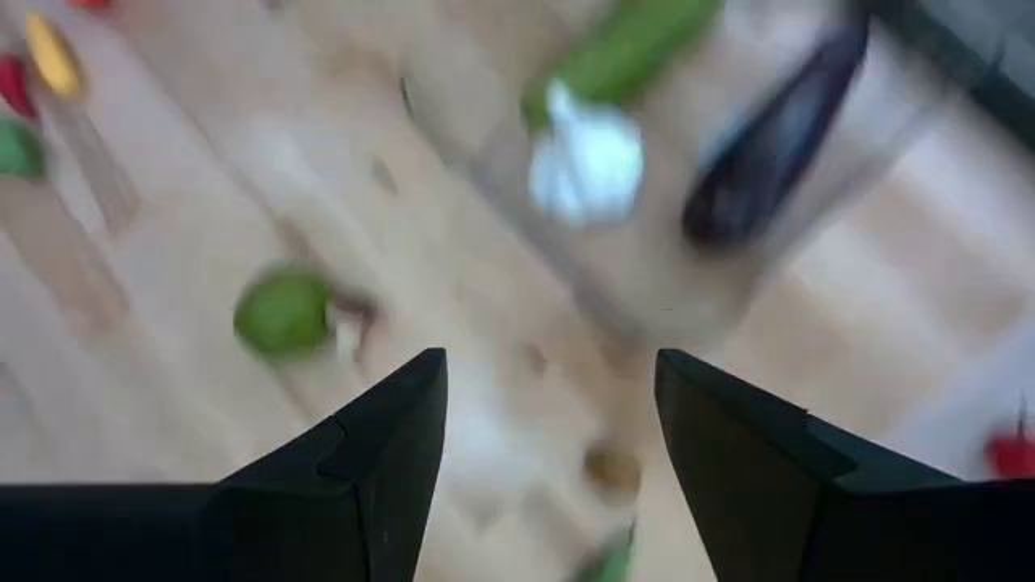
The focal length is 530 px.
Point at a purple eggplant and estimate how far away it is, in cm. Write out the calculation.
Location: (741, 191)
Opposite edges: (757, 113), (814, 155)
Size in the image = sqrt((814 - 757)**2 + (155 - 113)**2) = 71 px
Actual size ~ 3.6 cm
Depth = focal length * actual size / size in the image = 530 * 3.6 / 71 = 26.9 cm
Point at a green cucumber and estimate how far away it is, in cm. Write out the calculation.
Location: (608, 70)
Opposite edges: (595, 30), (646, 86)
Size in the image = sqrt((646 - 595)**2 + (86 - 30)**2) = 76 px
Actual size ~ 4.1 cm
Depth = focal length * actual size / size in the image = 530 * 4.1 / 76 = 28.6 cm
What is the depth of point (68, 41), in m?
0.35
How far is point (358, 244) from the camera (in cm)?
31.4
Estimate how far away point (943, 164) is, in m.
0.29
